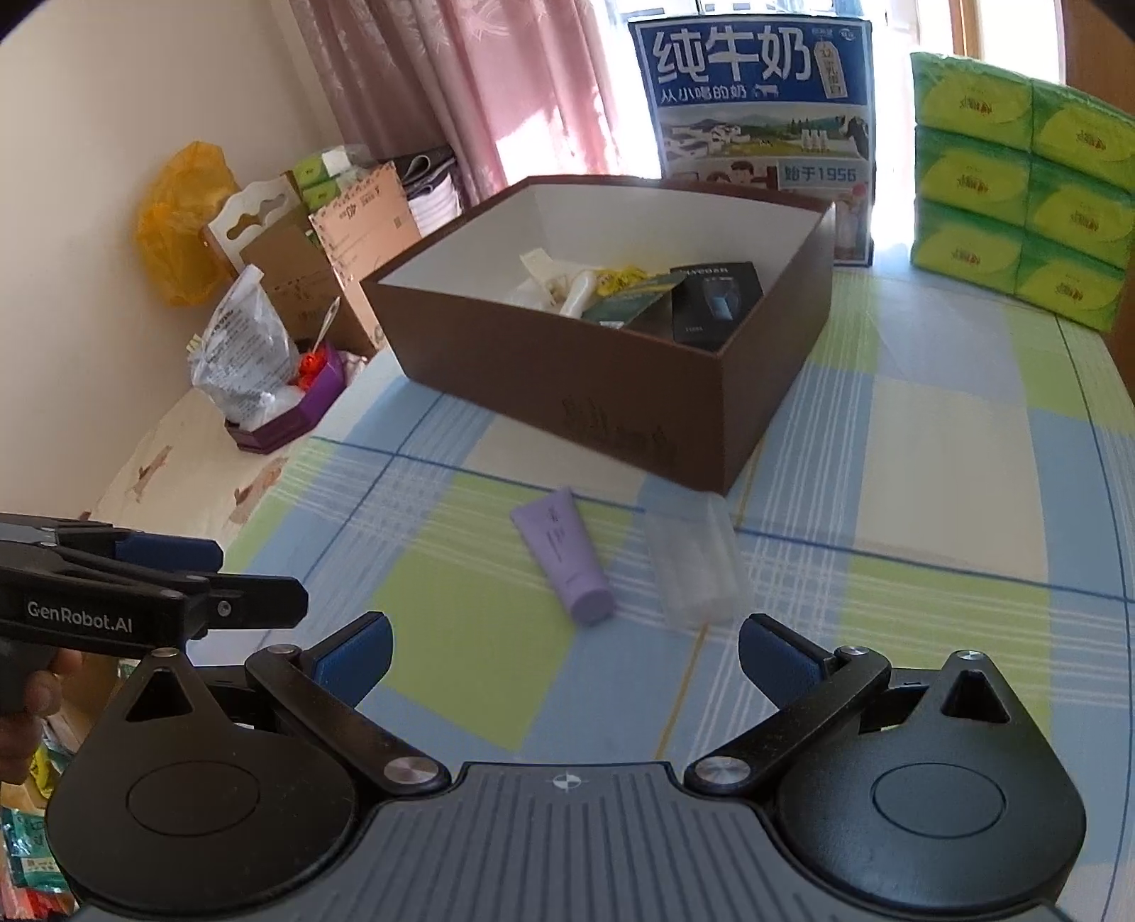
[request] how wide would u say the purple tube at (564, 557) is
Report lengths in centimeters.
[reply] About 3.5 cm, judging by the image.
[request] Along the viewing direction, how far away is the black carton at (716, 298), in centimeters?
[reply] 40.3 cm, roughly.
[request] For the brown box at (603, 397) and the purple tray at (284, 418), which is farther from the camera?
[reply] the purple tray
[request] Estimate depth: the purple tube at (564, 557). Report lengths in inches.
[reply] Close to 12.2 in.
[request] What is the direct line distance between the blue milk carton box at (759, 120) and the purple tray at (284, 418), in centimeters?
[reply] They're about 98.2 cm apart.
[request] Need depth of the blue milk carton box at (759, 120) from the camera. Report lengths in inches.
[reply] The depth is 15.0 in.
